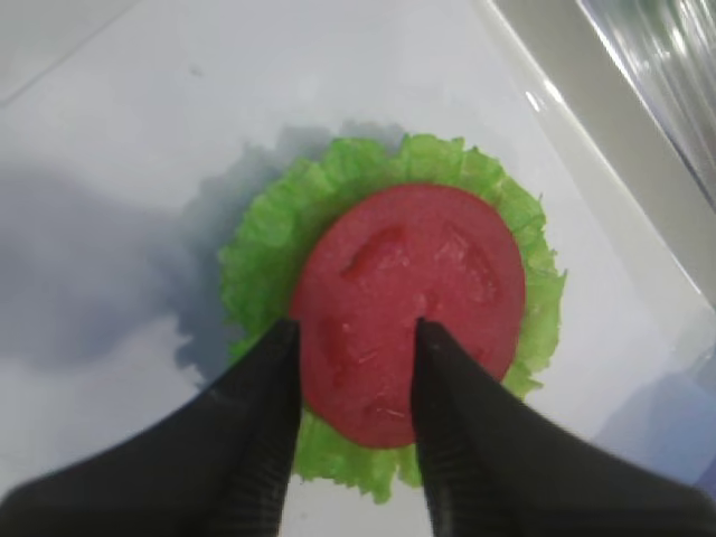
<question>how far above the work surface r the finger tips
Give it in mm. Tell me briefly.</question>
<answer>To bring its tips level with the work surface, the hand must descend 67 millimetres.</answer>
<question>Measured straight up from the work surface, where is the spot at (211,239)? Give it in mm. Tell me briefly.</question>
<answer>The spot at (211,239) is 0 millimetres above the work surface.</answer>
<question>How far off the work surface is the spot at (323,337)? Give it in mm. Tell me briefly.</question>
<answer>Measured up from the work surface, the spot at (323,337) is at 40 millimetres.</answer>
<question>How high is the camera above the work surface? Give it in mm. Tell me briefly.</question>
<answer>The lens's height over the work surface is 170 millimetres.</answer>
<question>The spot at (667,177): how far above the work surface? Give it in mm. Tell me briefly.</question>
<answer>Relative to the work surface, the height of the spot at (667,177) is 16 millimetres.</answer>
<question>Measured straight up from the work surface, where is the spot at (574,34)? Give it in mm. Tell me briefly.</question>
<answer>Measured up from the work surface, the spot at (574,34) is at 17 millimetres.</answer>
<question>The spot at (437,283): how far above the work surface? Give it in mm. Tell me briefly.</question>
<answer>The spot at (437,283) is 43 millimetres above the work surface.</answer>
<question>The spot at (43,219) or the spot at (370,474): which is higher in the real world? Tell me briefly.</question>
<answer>The one that's higher is the spot at (370,474).</answer>
